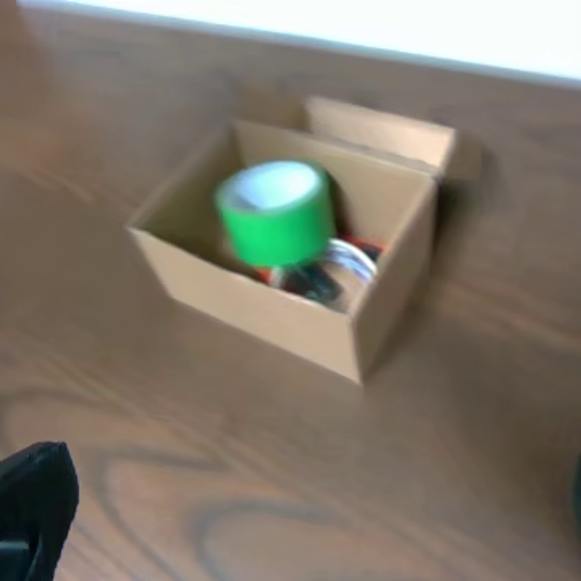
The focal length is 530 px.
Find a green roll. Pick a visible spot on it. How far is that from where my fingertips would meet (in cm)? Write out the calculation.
Where the fingertips would meet: pixel (319, 480), depth ~ 9.5 cm
Green roll: pixel (273, 204), depth ~ 41.2 cm
Ahead = object depth - fingertip depth = 41.2 - 9.5 = 31.7 cm
Right of the fingertips ~ -3.7 cm
Down from the fingertips ~ -10.1 cm
Straight-line distance = sqrt(ahead**2 + right**2 + down**2) = sqrt(31.7**2 + (-3.7)**2 + (-10.1)**2) = 33.5 cm
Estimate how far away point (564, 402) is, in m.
0.377
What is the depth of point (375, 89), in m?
0.622
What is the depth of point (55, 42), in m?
0.781
